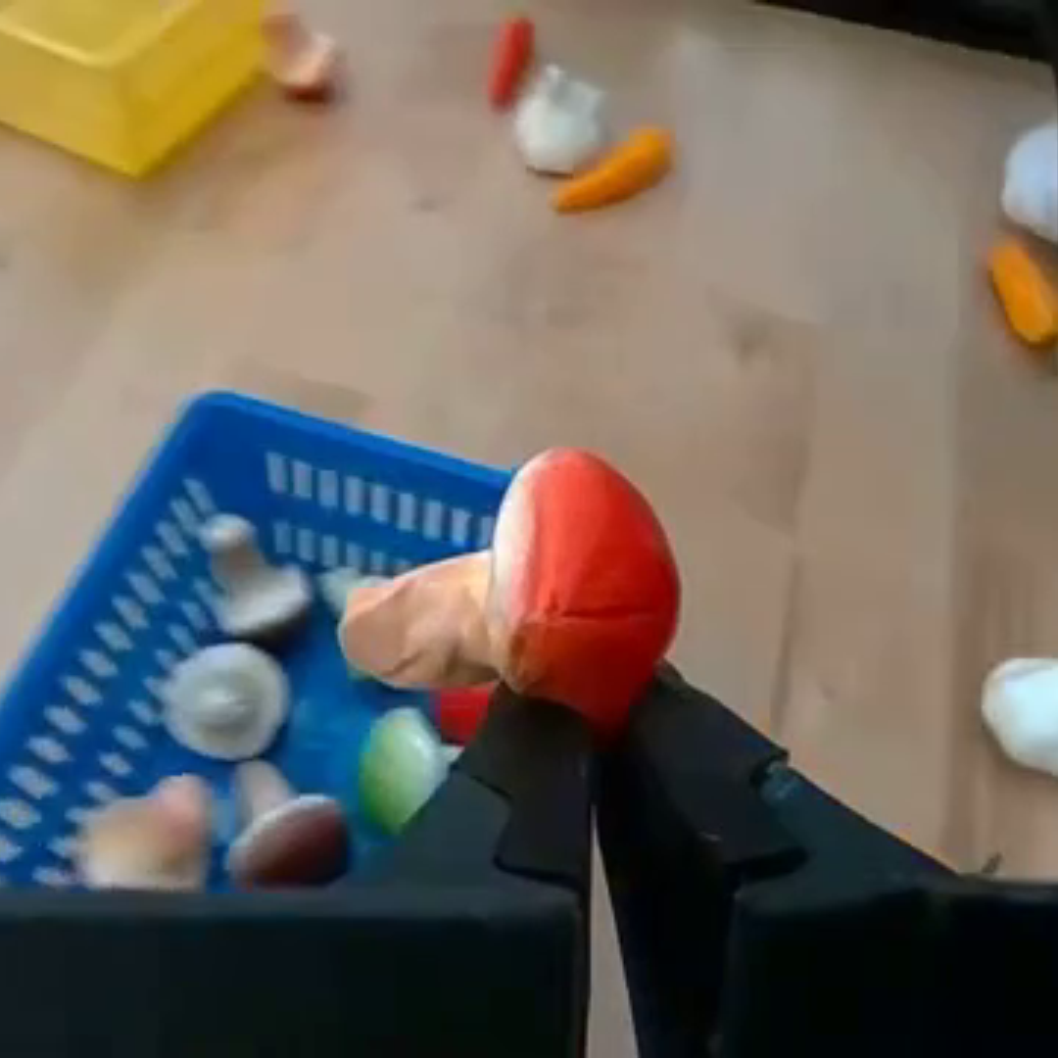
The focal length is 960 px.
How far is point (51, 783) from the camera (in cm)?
20.4
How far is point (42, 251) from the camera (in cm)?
33.6
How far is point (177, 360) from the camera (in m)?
0.313
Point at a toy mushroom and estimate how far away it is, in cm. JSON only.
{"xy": [289, 850], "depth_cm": 20.9}
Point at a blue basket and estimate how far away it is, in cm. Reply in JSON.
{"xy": [365, 504], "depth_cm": 23.9}
